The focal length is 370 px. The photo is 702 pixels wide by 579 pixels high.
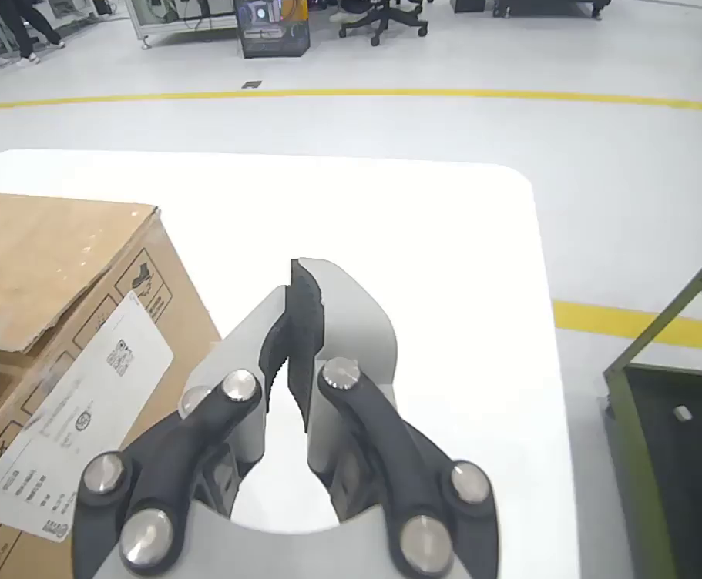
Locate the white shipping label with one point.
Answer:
(69, 426)

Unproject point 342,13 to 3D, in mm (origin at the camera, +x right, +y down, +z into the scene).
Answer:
(-69, -2240, 2939)

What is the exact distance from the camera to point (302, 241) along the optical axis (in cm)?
43.5

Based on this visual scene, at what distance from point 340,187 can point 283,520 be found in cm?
39.0

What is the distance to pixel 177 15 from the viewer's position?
9.442 ft

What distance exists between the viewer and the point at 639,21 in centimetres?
275.3

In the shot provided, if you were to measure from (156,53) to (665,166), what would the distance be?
11.622 ft

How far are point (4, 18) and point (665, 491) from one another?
539.9 centimetres

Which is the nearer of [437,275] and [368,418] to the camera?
[368,418]

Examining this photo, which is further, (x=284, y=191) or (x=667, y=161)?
(x=667, y=161)

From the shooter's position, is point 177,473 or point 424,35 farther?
point 424,35

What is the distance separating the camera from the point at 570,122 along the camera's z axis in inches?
71.63

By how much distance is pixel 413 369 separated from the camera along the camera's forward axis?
12.79 inches

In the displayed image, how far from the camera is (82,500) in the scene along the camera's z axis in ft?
0.190

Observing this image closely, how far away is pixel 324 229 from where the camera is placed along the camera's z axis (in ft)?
1.468

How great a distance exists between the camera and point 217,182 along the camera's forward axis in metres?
0.523

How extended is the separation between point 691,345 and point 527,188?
891 millimetres

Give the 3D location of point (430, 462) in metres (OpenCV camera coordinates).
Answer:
(0.016, 0.035, 0.076)
